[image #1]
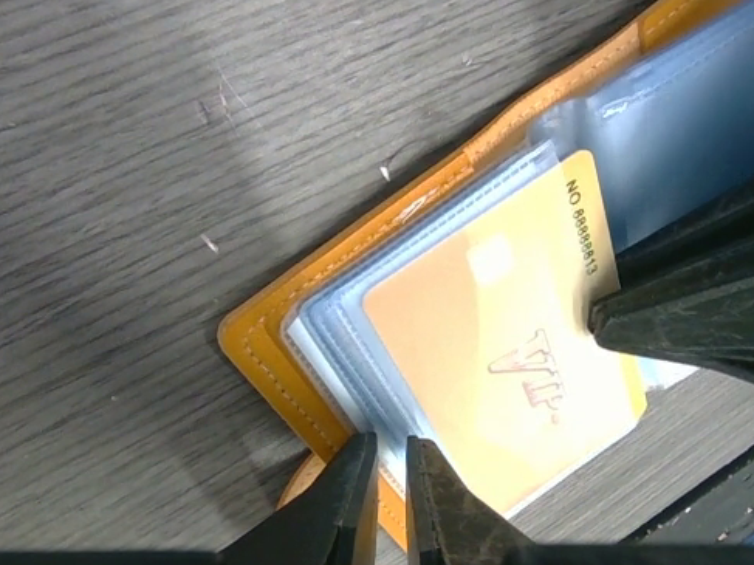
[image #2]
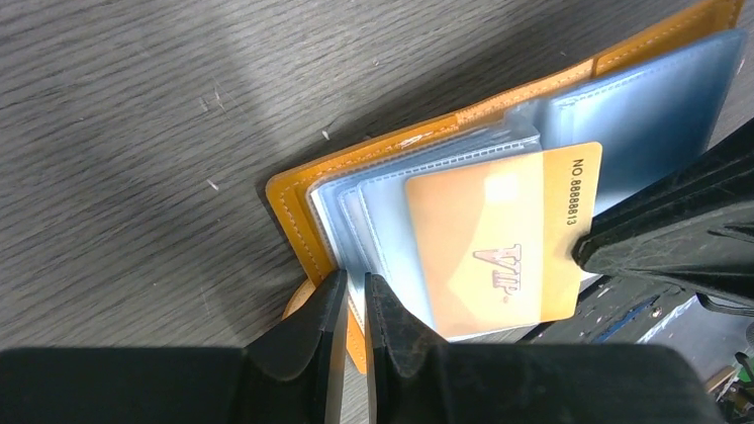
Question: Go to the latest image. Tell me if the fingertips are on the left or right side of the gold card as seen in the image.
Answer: left

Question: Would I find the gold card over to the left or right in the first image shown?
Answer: right

